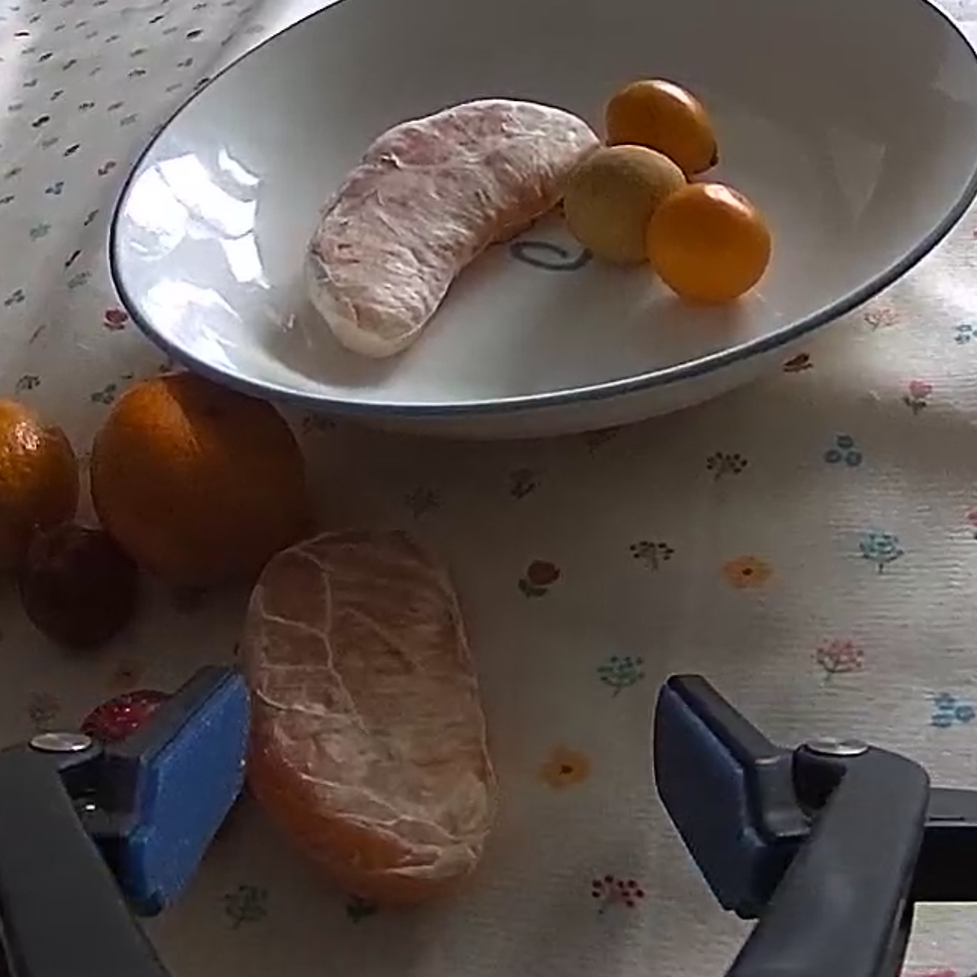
> Which side, left or right, should the arm veer to deliberately nudge the bowl located at <849, 97>?
Right
> Compared with panning left, does panning the camera right carry less or more chance of the small orange fruit located at <705, 240> blocking the middle of the view?
More
